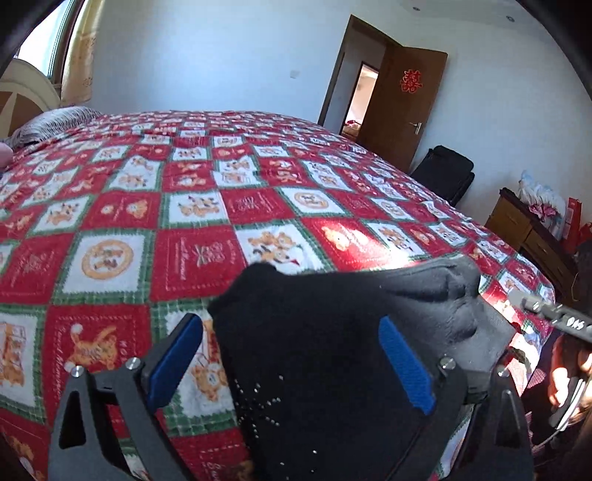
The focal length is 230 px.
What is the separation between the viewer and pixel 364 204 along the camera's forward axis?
385 mm

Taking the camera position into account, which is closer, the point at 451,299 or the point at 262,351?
the point at 262,351

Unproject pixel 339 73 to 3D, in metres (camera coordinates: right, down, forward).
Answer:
(0.951, -3.359, 3.193)

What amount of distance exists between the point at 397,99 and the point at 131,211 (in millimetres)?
2977

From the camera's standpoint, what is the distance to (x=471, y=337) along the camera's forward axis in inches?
6.10

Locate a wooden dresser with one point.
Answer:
(533, 233)

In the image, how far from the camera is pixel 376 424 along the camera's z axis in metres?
0.096

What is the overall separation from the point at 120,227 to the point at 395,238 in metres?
0.357

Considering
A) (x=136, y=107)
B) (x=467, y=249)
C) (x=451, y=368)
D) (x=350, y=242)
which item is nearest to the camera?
(x=451, y=368)

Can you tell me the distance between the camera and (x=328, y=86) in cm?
201.9

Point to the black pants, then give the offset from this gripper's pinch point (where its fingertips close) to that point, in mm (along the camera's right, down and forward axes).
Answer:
(333, 333), offset (31, 20, 14)

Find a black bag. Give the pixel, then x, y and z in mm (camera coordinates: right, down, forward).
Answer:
(444, 174), at (1534, -767, 1747)

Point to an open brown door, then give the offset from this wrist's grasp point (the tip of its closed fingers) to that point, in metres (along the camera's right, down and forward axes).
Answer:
(403,107), offset (1.353, -1.733, 1.878)

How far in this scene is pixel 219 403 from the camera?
0.349 feet

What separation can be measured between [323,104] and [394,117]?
889 mm

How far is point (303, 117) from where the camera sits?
2204mm

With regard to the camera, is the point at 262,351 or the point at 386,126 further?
the point at 386,126

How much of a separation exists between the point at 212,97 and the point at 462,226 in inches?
88.85

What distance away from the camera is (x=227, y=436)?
3.57 inches

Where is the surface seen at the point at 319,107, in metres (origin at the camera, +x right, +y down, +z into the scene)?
(0.347, -1.644, 2.170)

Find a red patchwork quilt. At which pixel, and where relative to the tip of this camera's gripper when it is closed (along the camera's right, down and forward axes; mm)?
(200, 255), offset (-81, -31, 67)

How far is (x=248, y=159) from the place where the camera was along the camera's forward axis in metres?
0.441
